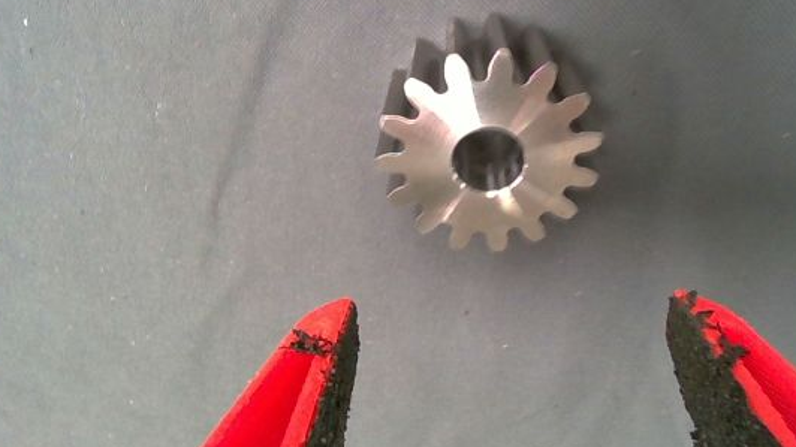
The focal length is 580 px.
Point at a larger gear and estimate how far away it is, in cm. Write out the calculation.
Location: (488, 157)
Endpoints: (416, 54), (541, 216)
Size in the image = sqrt((541 - 416)^2 + (216 - 54)^2) = 205 px
True size: about 5.2 cm
Distance = focal length * true size / size in the image = 580 * 5.2 / 205 = 14.7 cm
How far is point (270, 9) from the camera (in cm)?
14.2
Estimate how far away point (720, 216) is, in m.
0.17
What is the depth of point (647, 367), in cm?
20.5
